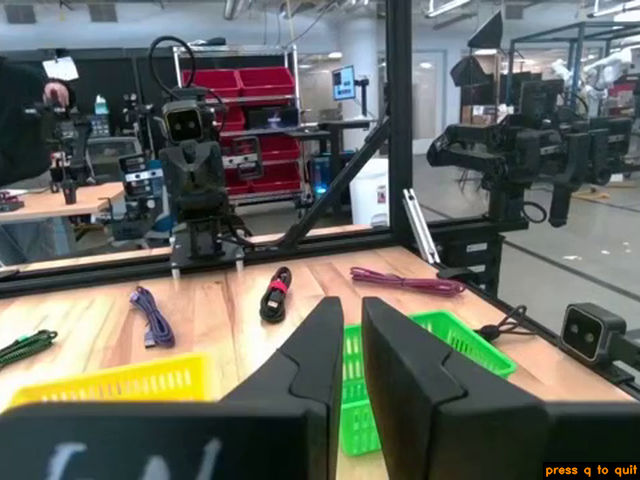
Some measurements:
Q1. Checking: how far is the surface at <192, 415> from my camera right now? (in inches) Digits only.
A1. 1.4

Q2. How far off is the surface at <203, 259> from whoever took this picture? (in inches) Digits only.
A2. 30.0

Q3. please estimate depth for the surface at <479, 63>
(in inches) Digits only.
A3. 163.8

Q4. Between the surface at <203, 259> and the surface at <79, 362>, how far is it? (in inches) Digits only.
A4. 11.8

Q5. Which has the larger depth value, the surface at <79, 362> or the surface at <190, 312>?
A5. surface at <190, 312>

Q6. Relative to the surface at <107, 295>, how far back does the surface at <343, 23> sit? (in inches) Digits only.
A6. 149.4

